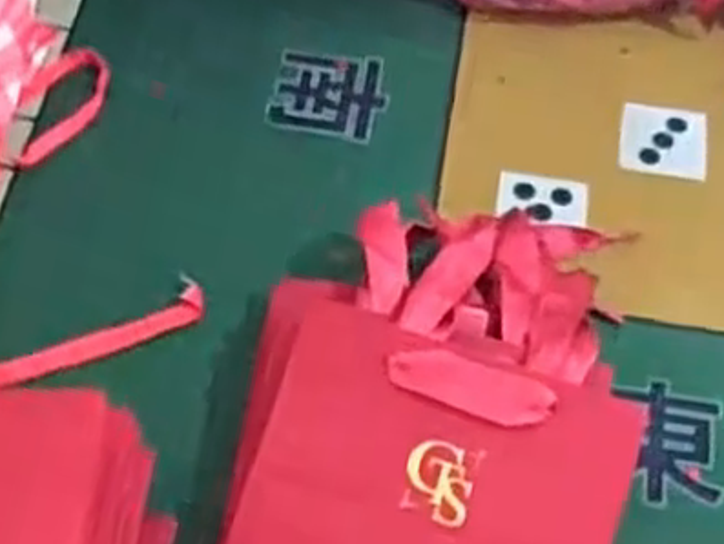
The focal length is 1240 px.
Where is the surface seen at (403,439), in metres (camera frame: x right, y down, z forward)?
(0.016, 0.064, 0.476)

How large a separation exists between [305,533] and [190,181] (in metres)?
0.211

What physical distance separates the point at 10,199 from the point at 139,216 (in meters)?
0.060

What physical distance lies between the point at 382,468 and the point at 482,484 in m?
0.039

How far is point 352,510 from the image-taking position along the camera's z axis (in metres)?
0.469

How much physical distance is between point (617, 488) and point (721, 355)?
0.118 meters

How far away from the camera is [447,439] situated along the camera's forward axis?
1.562 feet

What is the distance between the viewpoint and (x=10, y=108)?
0.588 m

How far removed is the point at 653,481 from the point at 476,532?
0.096 meters

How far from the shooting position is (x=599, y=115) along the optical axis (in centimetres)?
63.1

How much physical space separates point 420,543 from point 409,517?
0.010 m

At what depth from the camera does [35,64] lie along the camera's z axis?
2.034 feet

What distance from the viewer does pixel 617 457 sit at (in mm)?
472

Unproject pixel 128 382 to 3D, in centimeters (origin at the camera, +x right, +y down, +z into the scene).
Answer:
(-10.0, 4.7, 53.1)

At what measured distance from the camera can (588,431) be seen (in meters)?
0.475

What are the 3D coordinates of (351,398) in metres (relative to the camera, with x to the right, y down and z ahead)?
(-0.004, 0.049, 0.477)

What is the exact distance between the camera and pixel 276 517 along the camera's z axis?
46.7 cm

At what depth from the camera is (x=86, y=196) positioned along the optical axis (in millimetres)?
596
